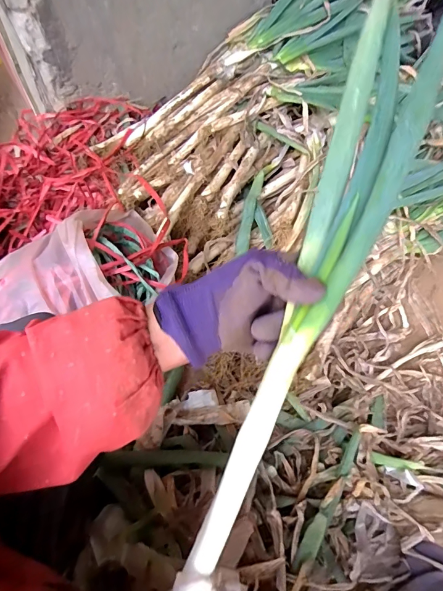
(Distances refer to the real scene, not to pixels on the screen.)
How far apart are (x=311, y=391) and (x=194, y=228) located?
0.382m

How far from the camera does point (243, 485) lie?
0.934 feet

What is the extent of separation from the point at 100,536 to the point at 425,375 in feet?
2.074

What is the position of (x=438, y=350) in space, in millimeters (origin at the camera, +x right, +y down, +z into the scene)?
(445, 111, 783)

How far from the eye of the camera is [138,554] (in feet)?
1.486

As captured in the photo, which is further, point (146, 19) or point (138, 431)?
point (146, 19)

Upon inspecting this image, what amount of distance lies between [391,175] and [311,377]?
1.598ft

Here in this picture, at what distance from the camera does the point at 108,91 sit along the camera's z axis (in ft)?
3.056

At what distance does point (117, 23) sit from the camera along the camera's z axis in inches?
31.27

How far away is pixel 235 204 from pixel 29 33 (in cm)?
56.1

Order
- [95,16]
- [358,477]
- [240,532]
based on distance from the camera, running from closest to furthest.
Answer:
1. [240,532]
2. [358,477]
3. [95,16]

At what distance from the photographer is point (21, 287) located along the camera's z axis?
60.6 cm

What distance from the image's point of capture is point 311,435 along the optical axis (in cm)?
65.7

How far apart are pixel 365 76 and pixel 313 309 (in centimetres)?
17.9

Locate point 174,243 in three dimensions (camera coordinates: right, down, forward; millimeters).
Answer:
(-87, -95, 682)

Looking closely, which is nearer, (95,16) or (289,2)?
(95,16)

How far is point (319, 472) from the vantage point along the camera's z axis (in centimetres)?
60.6

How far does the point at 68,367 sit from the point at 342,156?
9.91 inches

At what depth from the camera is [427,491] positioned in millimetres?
629

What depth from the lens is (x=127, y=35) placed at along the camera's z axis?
2.702 ft

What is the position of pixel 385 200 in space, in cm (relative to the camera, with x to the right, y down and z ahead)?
(11.4, -6.6, 25.9)

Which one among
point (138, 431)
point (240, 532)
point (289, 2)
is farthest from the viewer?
point (289, 2)

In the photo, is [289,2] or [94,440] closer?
[94,440]
